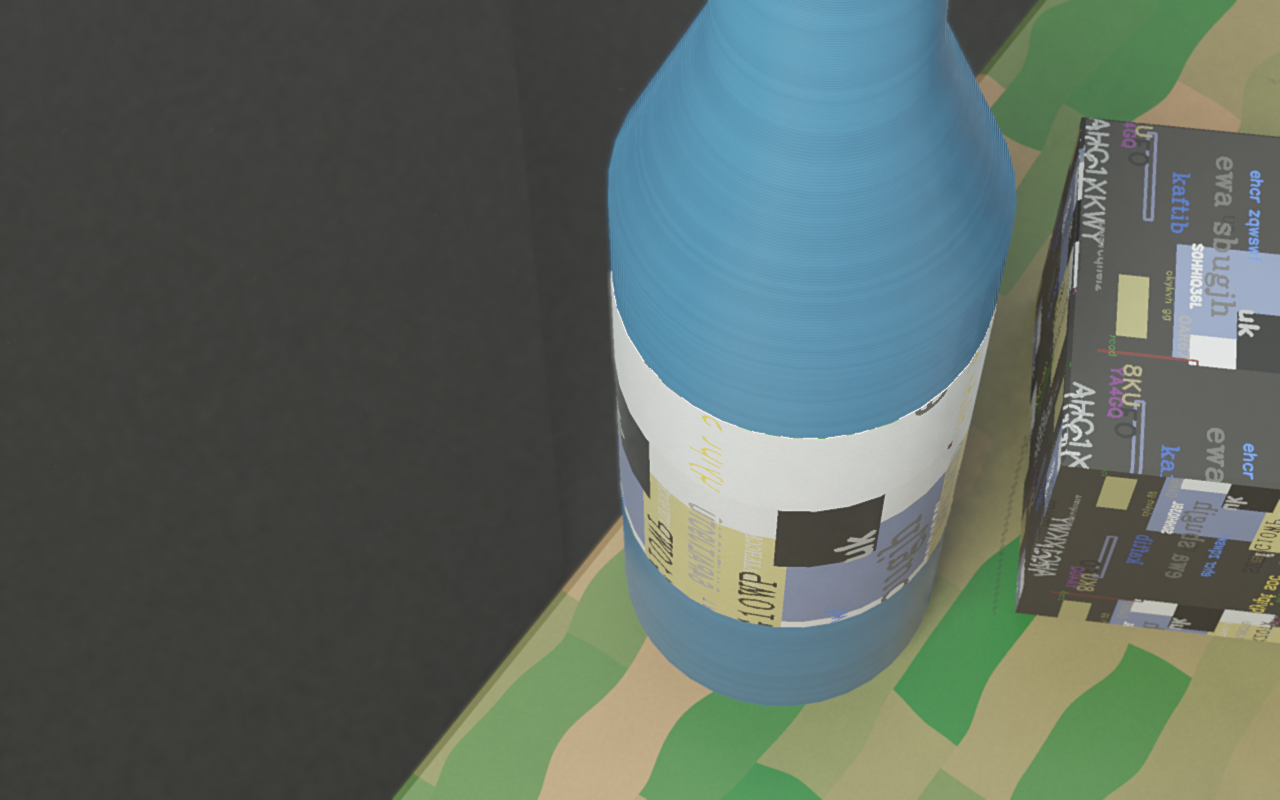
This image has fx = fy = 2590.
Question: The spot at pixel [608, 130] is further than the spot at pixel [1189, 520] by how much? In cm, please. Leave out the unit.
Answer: 106.5

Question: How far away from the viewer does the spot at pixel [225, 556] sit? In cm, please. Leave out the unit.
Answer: 98.7

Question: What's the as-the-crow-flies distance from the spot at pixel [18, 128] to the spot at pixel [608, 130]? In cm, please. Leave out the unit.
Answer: 83.0

